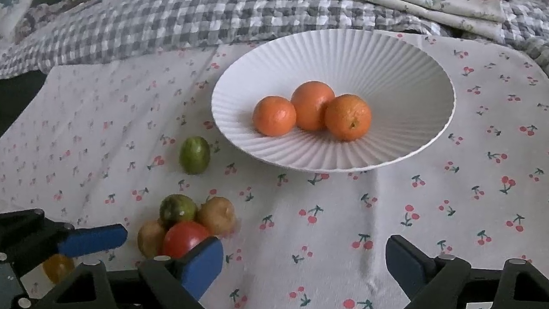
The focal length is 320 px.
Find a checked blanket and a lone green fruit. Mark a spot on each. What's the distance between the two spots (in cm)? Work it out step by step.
Checked blanket: pixel (217, 2), depth ~ 43.7 cm
Lone green fruit: pixel (194, 155), depth ~ 25.8 cm
Offset in the image plane ~ 24.2 cm
Depth offset = 43.7 - 25.8 = 17.9 cm
Total distance = sqrt(offset in the image plane**2 + depth offset**2) = sqrt(24.2**2 + 17.9**2) = 30.1 cm
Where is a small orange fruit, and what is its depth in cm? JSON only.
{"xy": [58, 264], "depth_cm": 19.0}
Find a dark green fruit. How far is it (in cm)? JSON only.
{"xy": [177, 207], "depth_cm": 21.5}
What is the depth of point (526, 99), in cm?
26.9
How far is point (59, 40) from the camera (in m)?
0.479
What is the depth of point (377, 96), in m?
0.306
